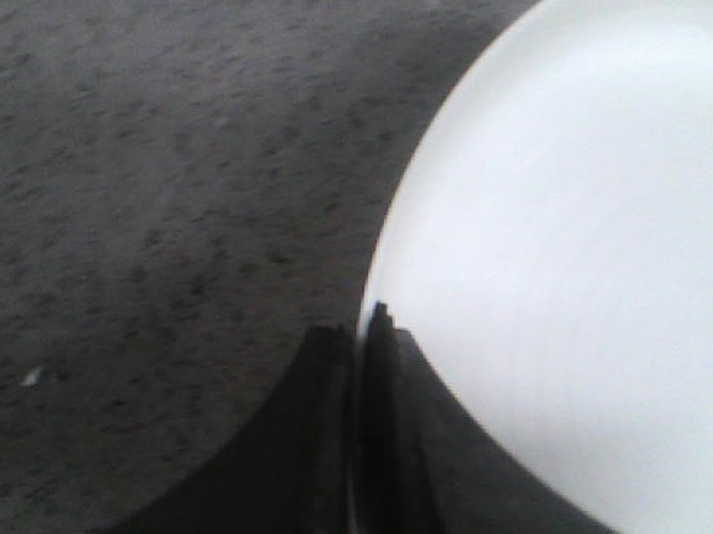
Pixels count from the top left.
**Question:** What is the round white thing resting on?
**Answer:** a dark speckled surface

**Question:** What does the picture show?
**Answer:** A blurry close-up of a round white object, with a dark shape in front of its edge, on a dark speckled surface.

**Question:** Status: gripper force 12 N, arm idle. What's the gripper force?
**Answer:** The gripper force is 12 N.

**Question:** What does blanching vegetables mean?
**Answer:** boiling briefly, then cooling in ice water

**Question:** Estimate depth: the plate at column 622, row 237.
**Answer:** The plate at column 622, row 237 sits about 16.9 cm away.

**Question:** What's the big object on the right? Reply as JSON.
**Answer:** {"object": "round white object, like a plate"}

